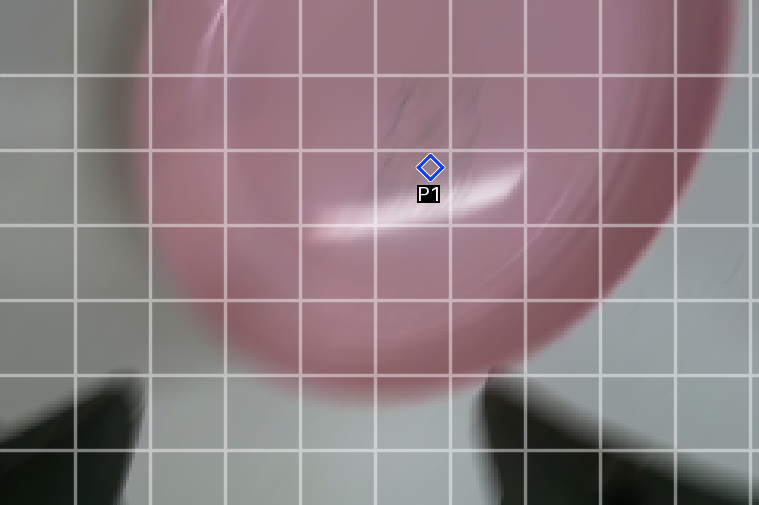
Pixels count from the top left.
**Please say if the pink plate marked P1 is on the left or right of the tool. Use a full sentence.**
Measured against the claw, the pink plate marked P1 lies right.

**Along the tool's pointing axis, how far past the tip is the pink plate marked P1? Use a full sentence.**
The remaining forward travel before the fingers are even with the pink plate marked P1 is 9.6 cm.

